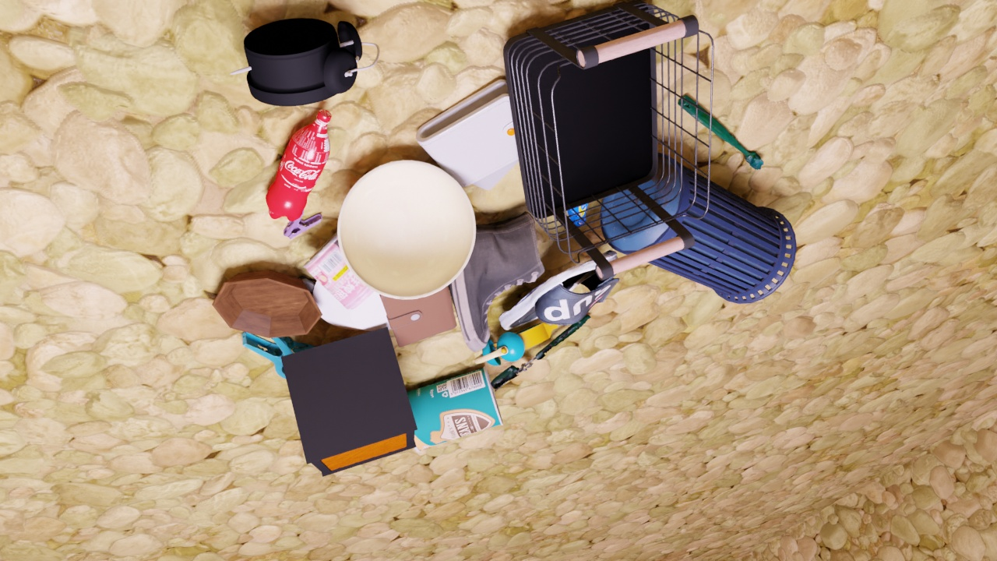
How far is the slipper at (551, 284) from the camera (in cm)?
95.7
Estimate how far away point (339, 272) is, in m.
0.806
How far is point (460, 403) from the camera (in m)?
1.114
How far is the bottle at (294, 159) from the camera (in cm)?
74.0
